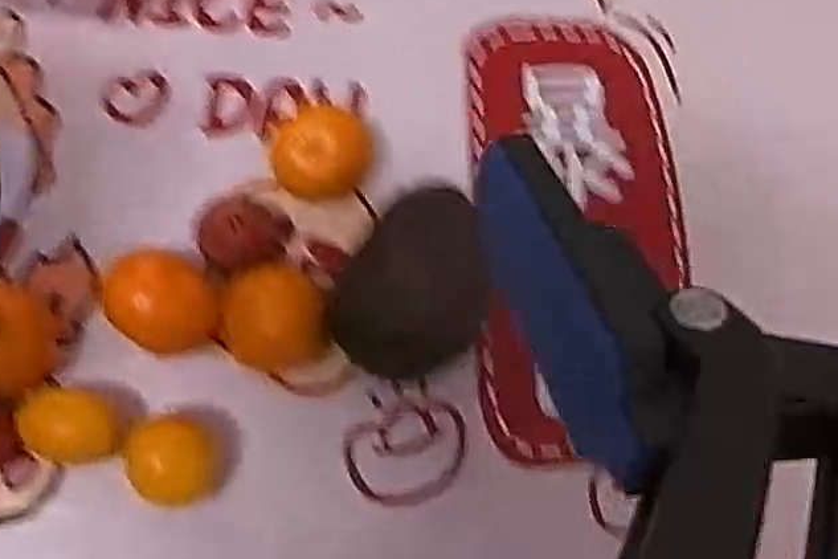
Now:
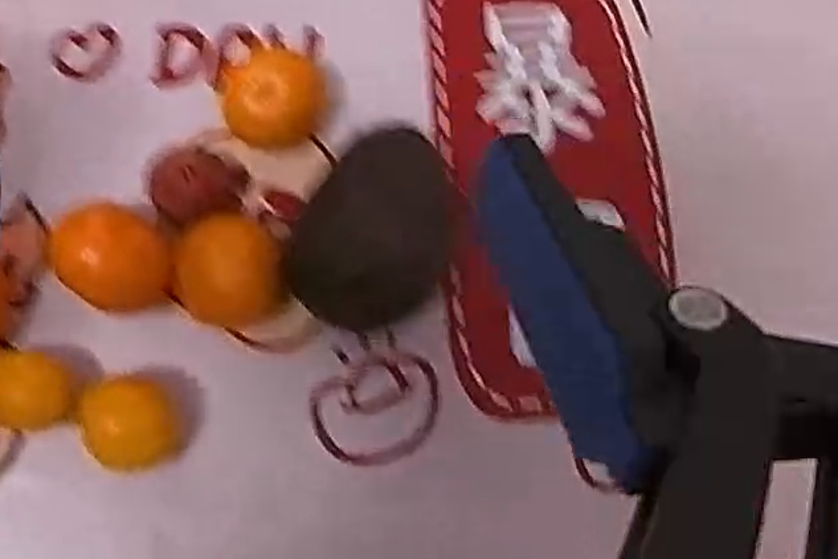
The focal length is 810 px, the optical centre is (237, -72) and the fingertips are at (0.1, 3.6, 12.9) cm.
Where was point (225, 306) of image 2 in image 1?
[267, 350]
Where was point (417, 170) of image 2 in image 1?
[456, 228]
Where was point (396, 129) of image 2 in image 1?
[437, 187]
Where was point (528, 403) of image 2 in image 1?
[549, 450]
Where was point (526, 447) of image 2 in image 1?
[545, 492]
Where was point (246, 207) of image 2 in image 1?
[290, 256]
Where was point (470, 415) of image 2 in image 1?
[495, 460]
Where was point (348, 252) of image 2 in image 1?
[389, 306]
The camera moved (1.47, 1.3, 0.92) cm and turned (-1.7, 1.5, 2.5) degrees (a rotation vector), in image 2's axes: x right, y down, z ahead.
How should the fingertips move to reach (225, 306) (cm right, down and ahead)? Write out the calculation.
Match in image 1: (267, 350)
Lens distortion: too large to triangulate
Depth by eye ≈ 24.6 cm
Right of the camera ≈ -0.4 cm
Down from the camera ≈ 12.4 cm
From the fingertips = (right, down, depth) - fingertips = (-0.4, 12.4, 24.6) - (0.1, 3.6, 12.9) = (-0.5, 8.8, 11.7) cm
If I closed now, would that point be between the fingertips? no
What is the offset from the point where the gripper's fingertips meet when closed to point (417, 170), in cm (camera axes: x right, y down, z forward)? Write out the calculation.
Match in image 1: (456, 228)
Lens distortion: too large to triangulate
Depth by eye ≈ 26.1 cm
Right of the camera ≈ 6.1 cm
Down from the camera ≈ 8.2 cm
From the fingertips = (right, down, depth) - fingertips = (6.1, 8.2, 26.1) - (0.1, 3.6, 12.9) = (6.0, 4.6, 13.2) cm
If I closed now, would that point be between the fingertips? no
